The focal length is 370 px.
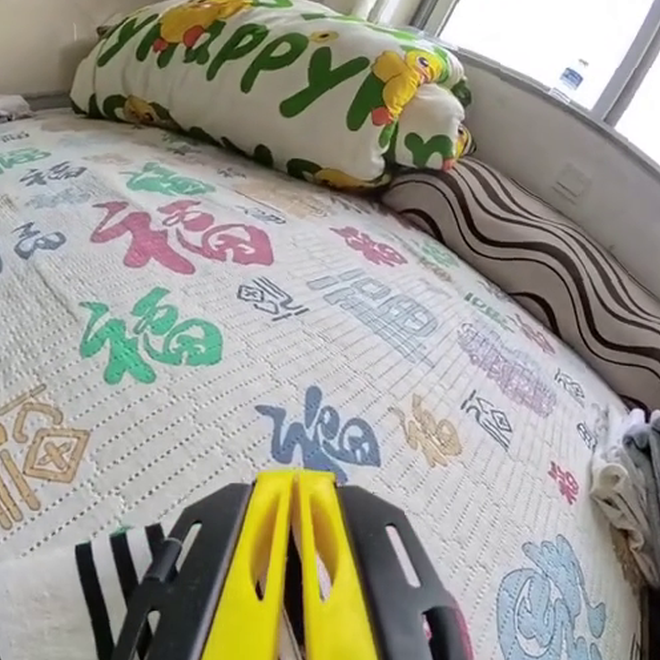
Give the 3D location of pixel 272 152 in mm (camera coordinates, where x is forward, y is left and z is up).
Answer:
(838, 120, 415)

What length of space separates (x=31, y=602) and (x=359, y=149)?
861 millimetres

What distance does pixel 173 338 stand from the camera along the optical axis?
0.270 metres

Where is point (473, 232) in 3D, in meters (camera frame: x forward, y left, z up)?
(0.842, -0.321, 0.237)

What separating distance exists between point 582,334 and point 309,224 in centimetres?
61.8

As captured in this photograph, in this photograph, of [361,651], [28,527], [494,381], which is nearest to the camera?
[361,651]

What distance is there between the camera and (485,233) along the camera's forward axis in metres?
0.832

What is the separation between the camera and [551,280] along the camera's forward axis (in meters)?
0.773

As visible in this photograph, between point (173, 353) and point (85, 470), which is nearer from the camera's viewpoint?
point (85, 470)

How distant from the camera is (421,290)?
0.556 m

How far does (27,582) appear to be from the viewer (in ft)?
0.346

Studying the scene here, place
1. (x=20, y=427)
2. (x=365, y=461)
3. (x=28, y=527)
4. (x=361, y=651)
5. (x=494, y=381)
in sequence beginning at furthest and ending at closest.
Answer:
(x=494, y=381)
(x=365, y=461)
(x=20, y=427)
(x=28, y=527)
(x=361, y=651)

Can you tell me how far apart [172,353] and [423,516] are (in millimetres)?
212

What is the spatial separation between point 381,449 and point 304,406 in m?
0.064

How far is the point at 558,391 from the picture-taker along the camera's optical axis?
1.679 ft

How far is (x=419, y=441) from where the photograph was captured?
0.286 m

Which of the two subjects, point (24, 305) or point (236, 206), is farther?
point (236, 206)

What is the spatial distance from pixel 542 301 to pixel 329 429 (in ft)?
2.361

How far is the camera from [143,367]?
23.6 centimetres

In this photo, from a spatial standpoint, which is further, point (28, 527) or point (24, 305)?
point (24, 305)

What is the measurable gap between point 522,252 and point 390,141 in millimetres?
366

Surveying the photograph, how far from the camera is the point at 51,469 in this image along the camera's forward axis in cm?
15.6

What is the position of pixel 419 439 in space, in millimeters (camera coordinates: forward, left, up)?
(287, -73, -84)
